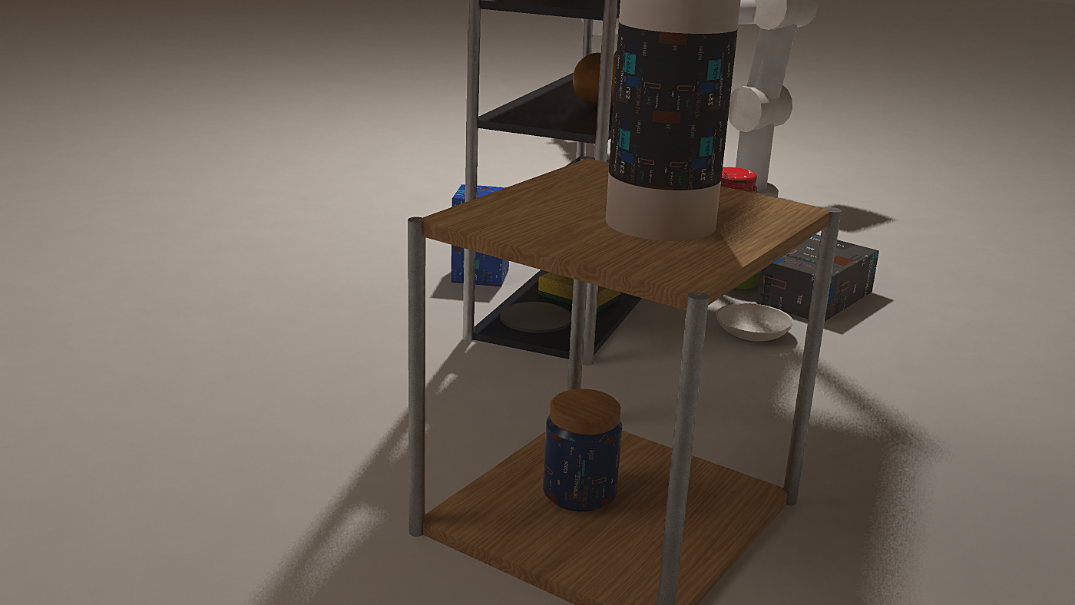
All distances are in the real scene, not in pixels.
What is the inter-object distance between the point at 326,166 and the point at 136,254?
1.776ft

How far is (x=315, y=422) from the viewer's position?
1.135 meters

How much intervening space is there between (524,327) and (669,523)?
59.0 cm

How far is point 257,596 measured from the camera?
34.25 inches

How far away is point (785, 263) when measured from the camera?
1.460 m

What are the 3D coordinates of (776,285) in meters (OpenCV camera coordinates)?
(0.322, -0.022, 1.467)

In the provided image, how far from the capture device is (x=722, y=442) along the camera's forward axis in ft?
3.713

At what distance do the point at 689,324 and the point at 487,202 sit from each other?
24.4 cm

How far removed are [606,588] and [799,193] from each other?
4.198 ft

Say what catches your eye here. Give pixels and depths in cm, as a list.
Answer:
- jar [582,450]: 94.8 cm
- coaster [535,317]: 138.3 cm

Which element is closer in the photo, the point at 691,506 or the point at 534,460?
the point at 691,506

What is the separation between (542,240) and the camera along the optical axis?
81.7 cm

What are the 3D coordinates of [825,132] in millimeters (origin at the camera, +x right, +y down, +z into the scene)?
(656, -387, 2478)

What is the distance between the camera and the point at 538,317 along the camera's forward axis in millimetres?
1384

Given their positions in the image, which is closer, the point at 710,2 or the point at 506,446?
the point at 710,2

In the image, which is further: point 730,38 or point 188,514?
point 188,514

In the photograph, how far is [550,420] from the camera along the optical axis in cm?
97.1

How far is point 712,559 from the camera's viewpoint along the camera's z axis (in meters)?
0.920
